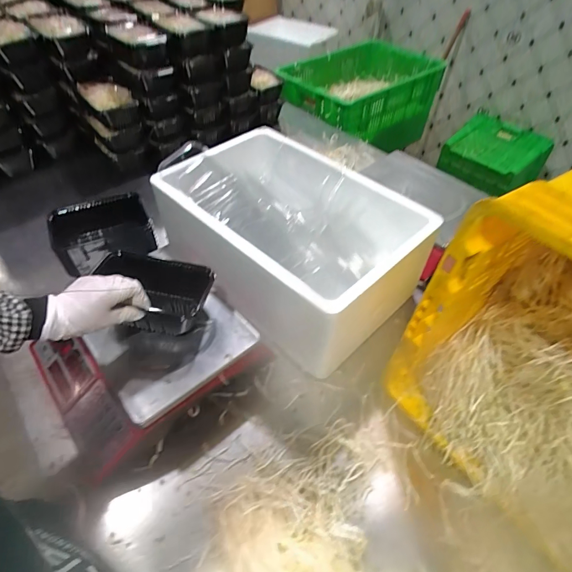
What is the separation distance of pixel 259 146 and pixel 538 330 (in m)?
0.639

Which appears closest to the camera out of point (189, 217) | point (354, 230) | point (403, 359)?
point (403, 359)

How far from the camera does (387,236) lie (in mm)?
764

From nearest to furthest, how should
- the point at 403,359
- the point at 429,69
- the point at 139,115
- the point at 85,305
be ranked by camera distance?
the point at 85,305, the point at 403,359, the point at 139,115, the point at 429,69

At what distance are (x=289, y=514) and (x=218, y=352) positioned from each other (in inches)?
9.90

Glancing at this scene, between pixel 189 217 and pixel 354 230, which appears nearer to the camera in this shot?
pixel 189 217

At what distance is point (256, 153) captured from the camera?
85.4 cm

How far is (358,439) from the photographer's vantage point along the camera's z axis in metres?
0.618

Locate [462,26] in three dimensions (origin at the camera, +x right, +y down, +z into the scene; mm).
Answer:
(861, -1267, 1868)

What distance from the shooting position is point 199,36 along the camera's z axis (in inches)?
36.62

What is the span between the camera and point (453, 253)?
44.2cm

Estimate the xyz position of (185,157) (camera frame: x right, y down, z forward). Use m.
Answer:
(-0.215, -0.272, 0.812)

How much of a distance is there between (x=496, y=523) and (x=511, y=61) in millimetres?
2037

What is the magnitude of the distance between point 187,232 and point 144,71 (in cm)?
56.0

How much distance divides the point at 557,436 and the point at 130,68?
1214 mm

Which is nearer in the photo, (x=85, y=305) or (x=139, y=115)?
(x=85, y=305)

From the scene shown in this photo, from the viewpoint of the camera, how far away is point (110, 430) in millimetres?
574

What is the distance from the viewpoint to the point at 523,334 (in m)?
0.539

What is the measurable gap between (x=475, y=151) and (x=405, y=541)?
1829 mm

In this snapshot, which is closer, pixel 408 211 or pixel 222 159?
pixel 408 211

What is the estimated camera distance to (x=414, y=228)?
0.706m

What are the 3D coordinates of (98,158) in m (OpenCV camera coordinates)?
(-0.574, -0.390, 1.167)

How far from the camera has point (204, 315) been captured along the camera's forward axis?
25.28 inches
